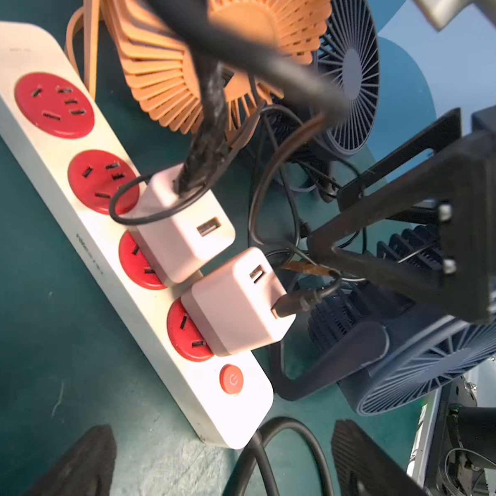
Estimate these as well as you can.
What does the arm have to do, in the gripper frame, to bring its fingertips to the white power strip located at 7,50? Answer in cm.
left: 10.3 centimeters, then up: 11.0 centimeters, then forward: 9.6 centimeters

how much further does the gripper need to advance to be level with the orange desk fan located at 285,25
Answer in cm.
14.6 centimeters

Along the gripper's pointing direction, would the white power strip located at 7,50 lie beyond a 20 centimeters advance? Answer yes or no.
no

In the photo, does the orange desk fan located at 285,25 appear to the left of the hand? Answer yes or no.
no

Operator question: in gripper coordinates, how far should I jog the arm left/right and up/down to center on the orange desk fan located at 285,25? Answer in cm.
right: 3.6 centimeters, then up: 12.9 centimeters

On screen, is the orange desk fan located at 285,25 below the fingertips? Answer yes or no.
no

